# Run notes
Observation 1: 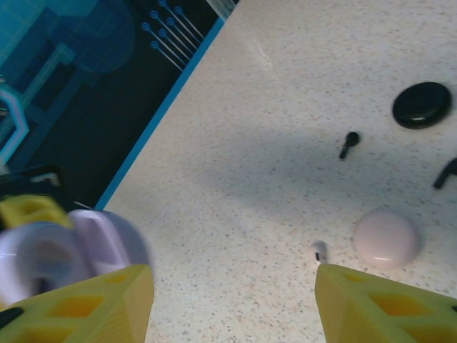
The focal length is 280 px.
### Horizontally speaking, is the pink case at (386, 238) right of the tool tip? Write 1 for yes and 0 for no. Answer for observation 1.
1

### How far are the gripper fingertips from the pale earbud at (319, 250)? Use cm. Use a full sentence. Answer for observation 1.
The gap from the gripper tips to the pale earbud at (319, 250) is around 20.5 cm.

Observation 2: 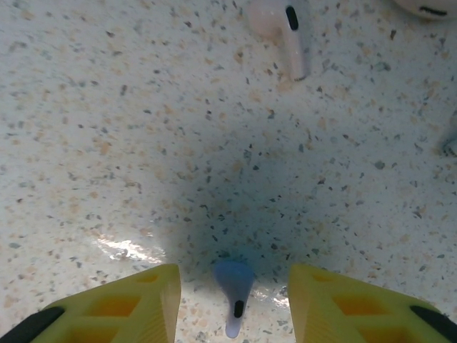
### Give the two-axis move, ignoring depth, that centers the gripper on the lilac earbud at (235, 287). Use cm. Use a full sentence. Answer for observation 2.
The alignment correction needed for the lilac earbud at (235, 287) in the gripper's frame is 0.1 cm right and 1.4 cm down.

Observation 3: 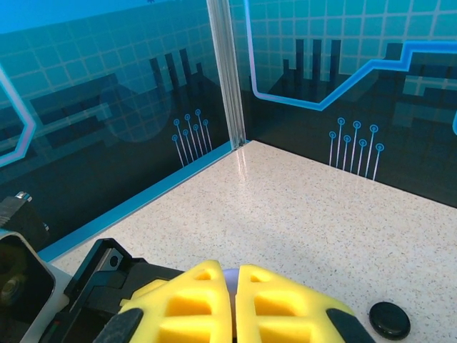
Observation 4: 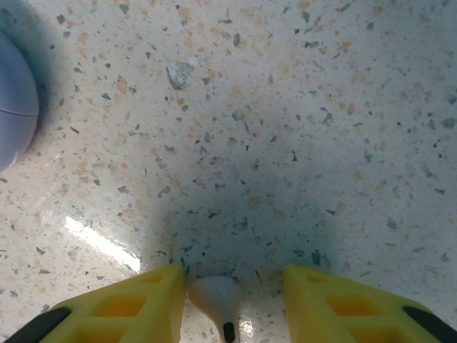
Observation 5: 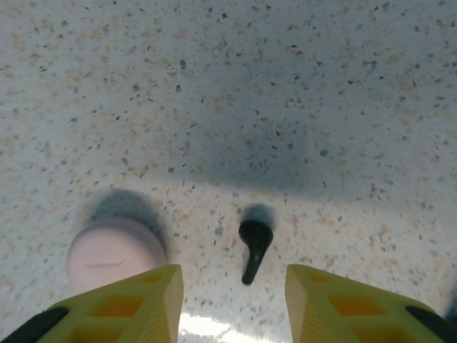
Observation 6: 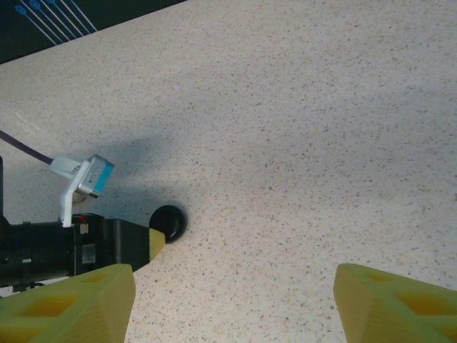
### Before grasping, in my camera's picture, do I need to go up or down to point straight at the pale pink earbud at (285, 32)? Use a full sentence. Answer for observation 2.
In the gripper's camera frame, the direction toward the pale pink earbud at (285, 32) is up.

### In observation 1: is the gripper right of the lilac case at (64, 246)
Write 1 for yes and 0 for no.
1

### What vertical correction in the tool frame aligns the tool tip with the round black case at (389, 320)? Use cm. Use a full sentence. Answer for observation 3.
The up/down offset of the round black case at (389, 320) from the tool axis, in the gripper's frame, is 26.7 cm down.

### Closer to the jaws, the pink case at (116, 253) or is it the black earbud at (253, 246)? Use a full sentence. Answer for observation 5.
Of the two candidates, the pink case at (116, 253) and the black earbud at (253, 246), the one nearest the TCP is the black earbud.

